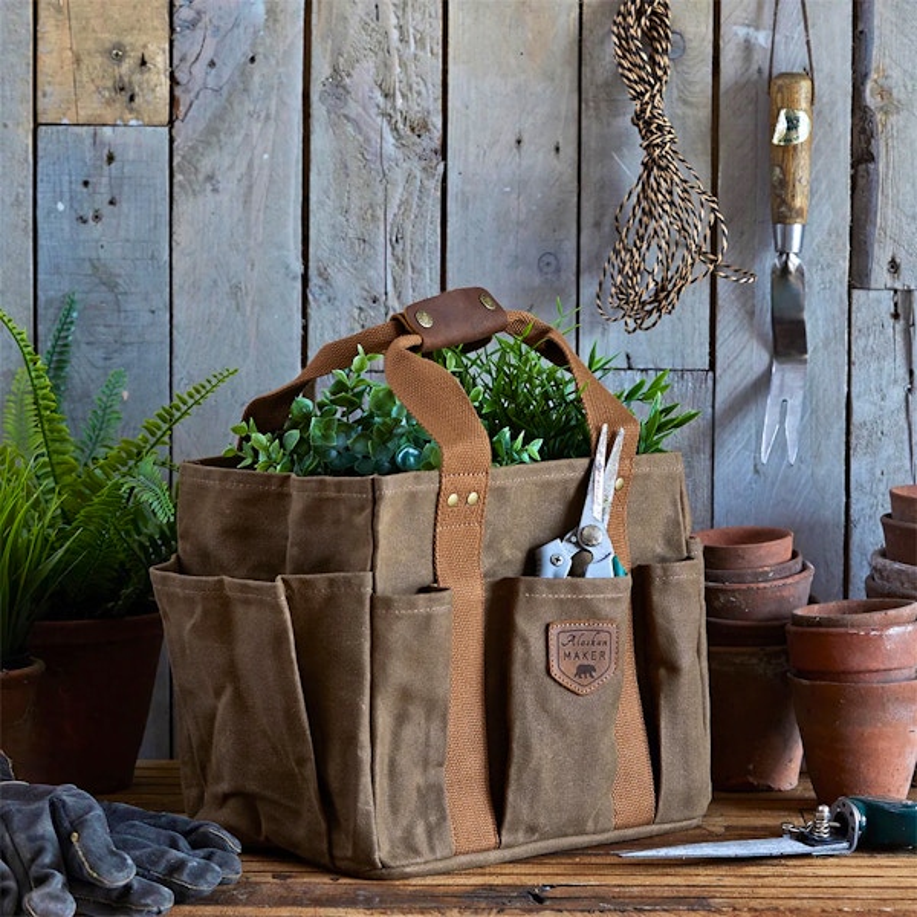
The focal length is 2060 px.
the tool with teal handle at 815,833 depth estimate	1.27 m
the waxed canvas gardening bag at 437,638 depth estimate	1.23 m
the point at 847,196 depth estimate	1.56 m
the point at 804,677 depth estimate	1.35 m
the point at 113,346 depth estimate	1.56 m
